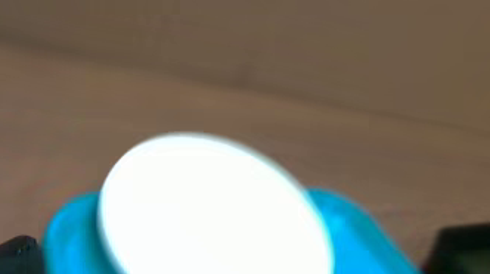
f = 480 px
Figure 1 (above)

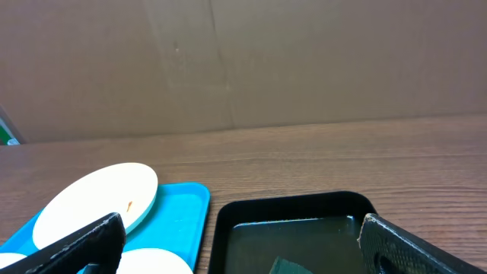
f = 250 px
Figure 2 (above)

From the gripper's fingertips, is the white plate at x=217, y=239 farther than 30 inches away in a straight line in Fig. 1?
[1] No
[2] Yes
[1]
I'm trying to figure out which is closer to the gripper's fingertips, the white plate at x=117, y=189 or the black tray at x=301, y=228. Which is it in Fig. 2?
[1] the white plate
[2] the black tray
[2]
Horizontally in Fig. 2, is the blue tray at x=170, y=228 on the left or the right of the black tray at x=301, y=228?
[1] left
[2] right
[1]
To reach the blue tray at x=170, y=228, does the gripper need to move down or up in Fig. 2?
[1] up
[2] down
[2]
